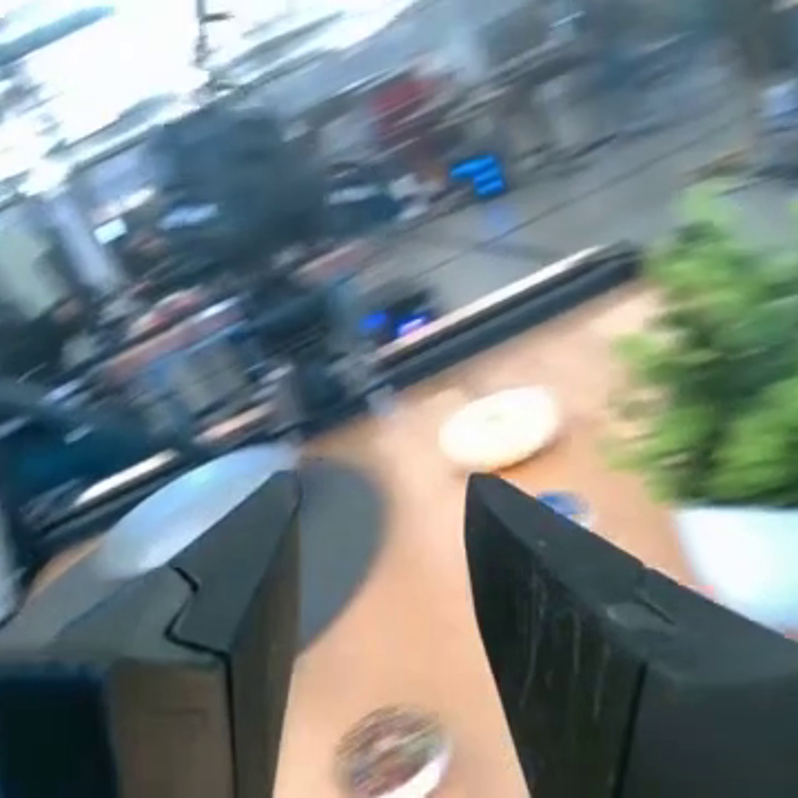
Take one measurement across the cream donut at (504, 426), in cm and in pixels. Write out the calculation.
True span ≈ 9.6 cm
Opposite edges: (441, 450), (558, 411)
Apparent span = √((558 - 441)² + (450 - 411)²) = 123 px
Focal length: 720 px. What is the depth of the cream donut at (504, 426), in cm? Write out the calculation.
Depth = focal length × true span / apparent span = 720 × 9.6 / 123 = 56.2 cm
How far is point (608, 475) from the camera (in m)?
0.447
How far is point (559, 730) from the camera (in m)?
0.076
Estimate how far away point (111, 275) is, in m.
3.004
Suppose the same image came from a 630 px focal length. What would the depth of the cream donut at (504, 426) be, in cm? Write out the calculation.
Depth = focal length × true span / apparent span = 630 × 9.6 / 123 = 49.2 cm
